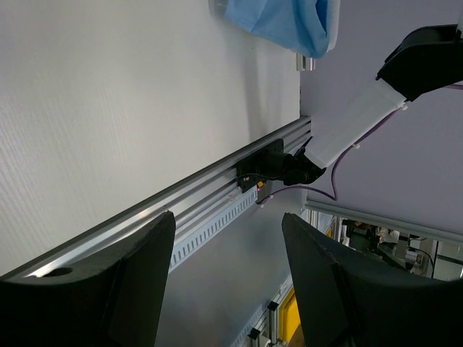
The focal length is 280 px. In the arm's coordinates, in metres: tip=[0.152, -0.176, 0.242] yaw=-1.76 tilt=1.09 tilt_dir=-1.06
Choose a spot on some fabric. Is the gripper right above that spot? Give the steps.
Fabric: pixel (296, 24)
Spot straight below the gripper: (37, 159)
Error right in the image ≈ 0.334 m
Error up in the image ≈ 0.173 m
Image right, in the arm's axes = (cos(yaw), sin(yaw)) = (cos(-1.76), sin(-1.76)) = (-0.188, -0.982)
Image up, in the arm's axes = (-sin(yaw), cos(yaw)) = (0.982, -0.188)
Move = error right × image right + error up × image up = 0.334 × (-0.188, -0.982) + 0.173 × (0.982, -0.188) = (0.107, -0.361) m
Goal = tip + move = (0.152, -0.176) + (0.107, -0.361) = (0.259, -0.537) m
Distance to move = √(0.107² + (-0.361)²) = 0.377 m
Lined up (within 0.02 m)? 0.377 ≥ 0.02, so no
